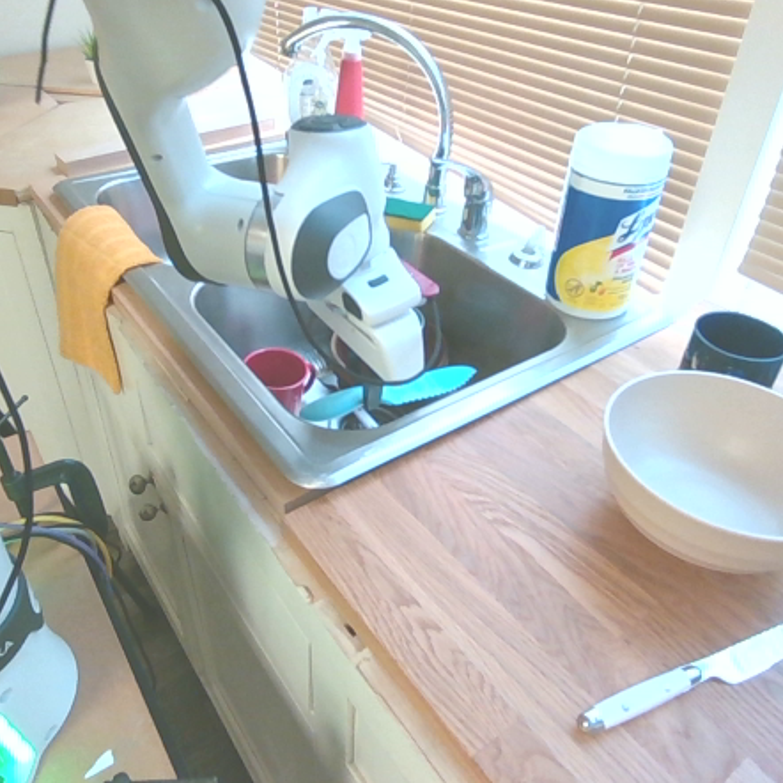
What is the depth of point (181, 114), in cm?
56.1
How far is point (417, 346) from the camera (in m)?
0.694
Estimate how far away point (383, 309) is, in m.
0.664
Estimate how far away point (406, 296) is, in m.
0.673
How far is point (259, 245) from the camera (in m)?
0.582
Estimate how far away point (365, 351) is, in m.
0.738
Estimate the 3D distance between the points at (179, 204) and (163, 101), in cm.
12.8
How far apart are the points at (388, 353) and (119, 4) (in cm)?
38.4
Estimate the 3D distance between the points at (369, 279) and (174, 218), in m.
0.193
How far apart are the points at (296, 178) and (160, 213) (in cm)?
12.8
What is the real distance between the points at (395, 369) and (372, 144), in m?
0.215
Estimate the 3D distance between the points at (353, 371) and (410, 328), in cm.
15.4
